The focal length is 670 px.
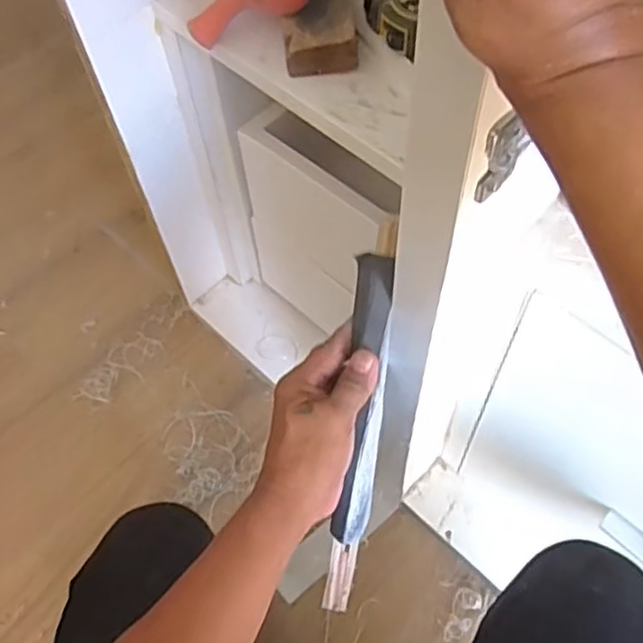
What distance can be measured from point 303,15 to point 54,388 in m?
0.64

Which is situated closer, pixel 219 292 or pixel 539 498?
pixel 539 498

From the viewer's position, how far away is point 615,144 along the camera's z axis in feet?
0.70

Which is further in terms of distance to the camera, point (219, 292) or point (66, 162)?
point (66, 162)

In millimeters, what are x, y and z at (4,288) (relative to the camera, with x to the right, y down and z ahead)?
(-484, -50, 1023)

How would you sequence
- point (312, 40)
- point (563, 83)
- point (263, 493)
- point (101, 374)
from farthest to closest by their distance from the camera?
point (101, 374), point (312, 40), point (263, 493), point (563, 83)

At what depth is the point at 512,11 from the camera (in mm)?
216

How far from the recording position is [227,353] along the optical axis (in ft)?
3.15

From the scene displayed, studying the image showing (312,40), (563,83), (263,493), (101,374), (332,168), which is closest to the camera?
(563,83)

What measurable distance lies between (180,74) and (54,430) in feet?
1.67

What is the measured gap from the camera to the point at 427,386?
2.789 feet

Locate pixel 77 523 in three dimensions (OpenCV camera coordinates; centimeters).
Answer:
(-31.0, 25.6, 85.5)

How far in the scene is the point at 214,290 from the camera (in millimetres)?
1000

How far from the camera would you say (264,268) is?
3.109ft

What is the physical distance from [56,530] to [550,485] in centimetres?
61.4

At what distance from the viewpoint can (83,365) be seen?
971 mm

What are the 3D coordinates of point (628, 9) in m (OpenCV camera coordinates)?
(0.101, -0.103, 0.221)

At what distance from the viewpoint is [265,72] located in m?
0.57

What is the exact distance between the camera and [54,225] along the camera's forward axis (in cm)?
106.9

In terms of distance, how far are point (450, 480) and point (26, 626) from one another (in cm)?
53.9

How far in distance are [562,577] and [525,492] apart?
10.86 inches

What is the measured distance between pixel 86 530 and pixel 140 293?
356 millimetres
